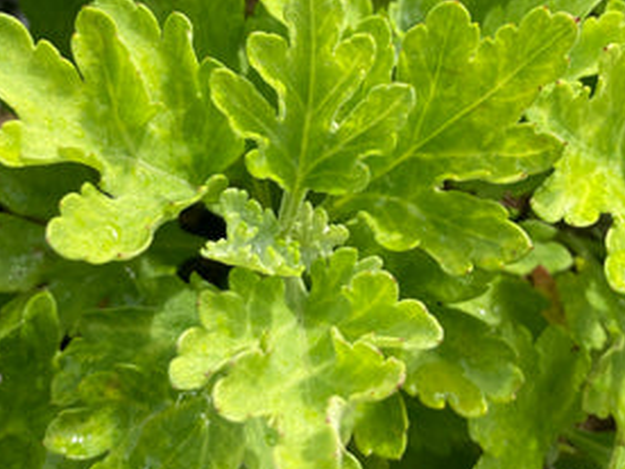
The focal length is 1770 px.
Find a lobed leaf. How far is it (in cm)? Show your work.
Position in the image: (107, 118)
Endpoints: (1, 14), (184, 207)
Size in pixels = √((184 − 1)² + (207 − 14)²) = 266 px
Physical size ≈ 3.5 cm
Distance from the camera = focal length × physical size / size in pixels = 1770 × 3.5 / 266 = 23.3 cm
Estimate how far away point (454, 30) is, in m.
0.237
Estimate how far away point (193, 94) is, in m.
0.243
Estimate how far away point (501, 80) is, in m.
0.235
